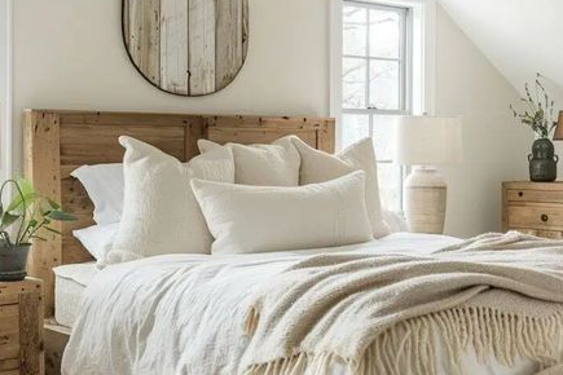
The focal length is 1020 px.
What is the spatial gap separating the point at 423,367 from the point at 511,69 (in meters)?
3.98

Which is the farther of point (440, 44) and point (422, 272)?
point (440, 44)

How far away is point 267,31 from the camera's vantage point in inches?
204

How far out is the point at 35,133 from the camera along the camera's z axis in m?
4.30

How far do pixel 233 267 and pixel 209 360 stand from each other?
0.42 meters

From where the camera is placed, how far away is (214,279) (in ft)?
10.9

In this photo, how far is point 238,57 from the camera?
5.04m

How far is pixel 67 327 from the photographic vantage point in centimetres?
410

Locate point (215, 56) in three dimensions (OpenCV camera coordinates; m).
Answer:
(-0.32, -0.63, 4.95)

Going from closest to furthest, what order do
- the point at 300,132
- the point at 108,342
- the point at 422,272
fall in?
the point at 422,272
the point at 108,342
the point at 300,132

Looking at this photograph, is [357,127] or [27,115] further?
[357,127]

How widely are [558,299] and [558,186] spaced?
117 inches

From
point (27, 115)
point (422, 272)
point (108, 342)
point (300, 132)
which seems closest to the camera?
point (422, 272)

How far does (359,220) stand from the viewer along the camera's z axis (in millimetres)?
4291

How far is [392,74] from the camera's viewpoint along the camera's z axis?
586 cm

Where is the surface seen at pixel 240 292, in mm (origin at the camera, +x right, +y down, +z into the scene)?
(-126, 324, 3141)

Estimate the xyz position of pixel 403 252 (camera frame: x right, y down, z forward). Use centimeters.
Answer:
(46, 25, 381)

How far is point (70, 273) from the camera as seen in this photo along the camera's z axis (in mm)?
4154

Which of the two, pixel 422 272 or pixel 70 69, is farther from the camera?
pixel 70 69

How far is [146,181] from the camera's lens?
4.10m

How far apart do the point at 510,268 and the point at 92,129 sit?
222 centimetres

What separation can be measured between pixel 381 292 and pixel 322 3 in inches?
117

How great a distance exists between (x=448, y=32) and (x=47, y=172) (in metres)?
2.69
